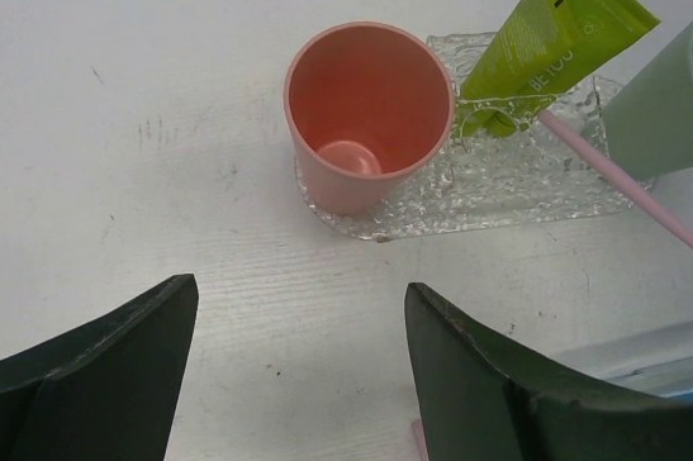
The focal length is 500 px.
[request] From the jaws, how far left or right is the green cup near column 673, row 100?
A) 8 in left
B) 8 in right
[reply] B
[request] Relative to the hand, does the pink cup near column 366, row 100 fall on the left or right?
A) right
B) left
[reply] A
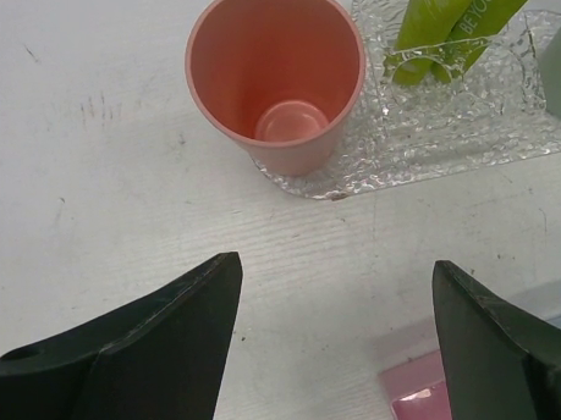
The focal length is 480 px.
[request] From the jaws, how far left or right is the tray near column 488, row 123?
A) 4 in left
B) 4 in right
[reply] B
